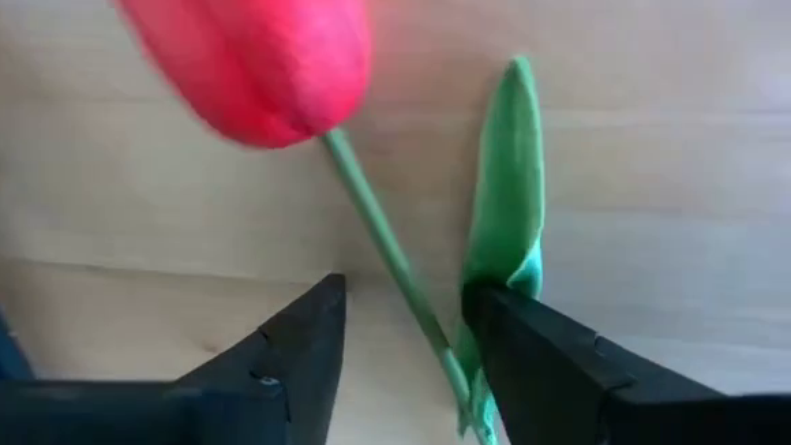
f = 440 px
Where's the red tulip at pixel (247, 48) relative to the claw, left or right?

left

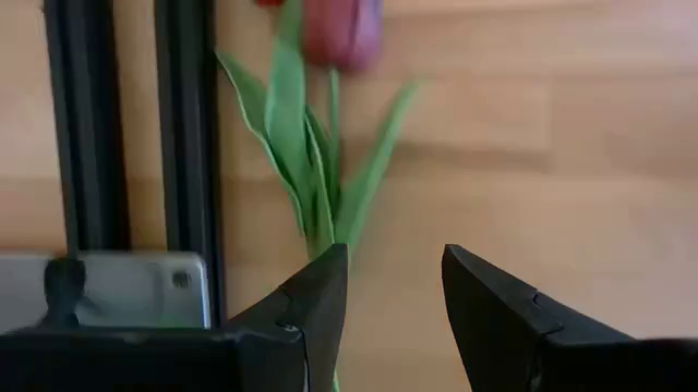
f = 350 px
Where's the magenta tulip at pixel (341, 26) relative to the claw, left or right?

left

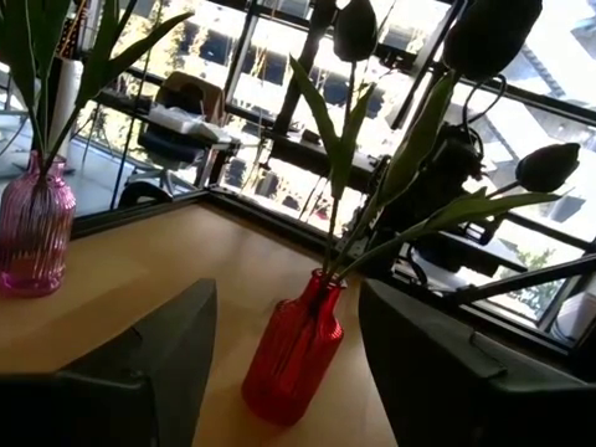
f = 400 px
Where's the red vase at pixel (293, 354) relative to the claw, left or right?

right

